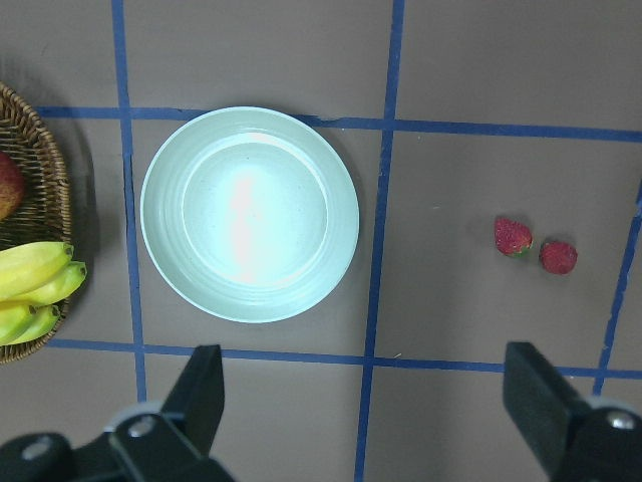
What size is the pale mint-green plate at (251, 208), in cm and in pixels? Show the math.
True span: about 19.3 cm
Edge pixels: (140, 214), (358, 214)
Span in pixels = 358 - 140 = 218 px
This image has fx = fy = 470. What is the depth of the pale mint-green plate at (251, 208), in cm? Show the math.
Depth = focal length * true span / span in pixels = 470 * 19.3 / 218 = 41.6 cm
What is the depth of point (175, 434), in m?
0.098
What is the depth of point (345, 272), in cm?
45.5
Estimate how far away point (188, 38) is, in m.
0.402
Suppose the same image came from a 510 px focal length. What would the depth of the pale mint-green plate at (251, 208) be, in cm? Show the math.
Depth = focal length * true span / span in pixels = 510 * 19.3 / 218 = 45.2 cm
